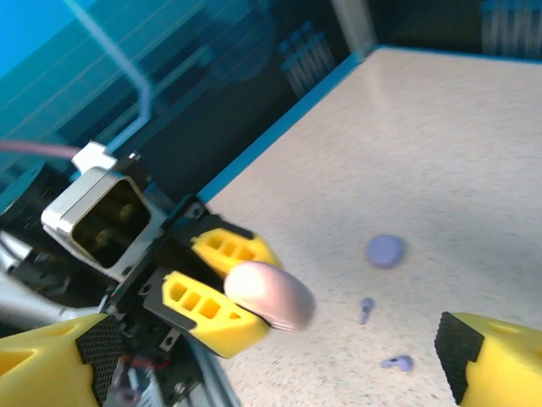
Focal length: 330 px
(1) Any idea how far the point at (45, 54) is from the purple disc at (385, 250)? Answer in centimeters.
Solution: 64.5
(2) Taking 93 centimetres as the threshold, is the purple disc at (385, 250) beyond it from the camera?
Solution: no
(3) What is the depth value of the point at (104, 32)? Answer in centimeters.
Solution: 59.5
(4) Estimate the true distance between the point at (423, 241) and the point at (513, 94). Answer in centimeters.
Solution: 30.4
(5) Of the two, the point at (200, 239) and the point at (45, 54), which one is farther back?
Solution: point at (45, 54)
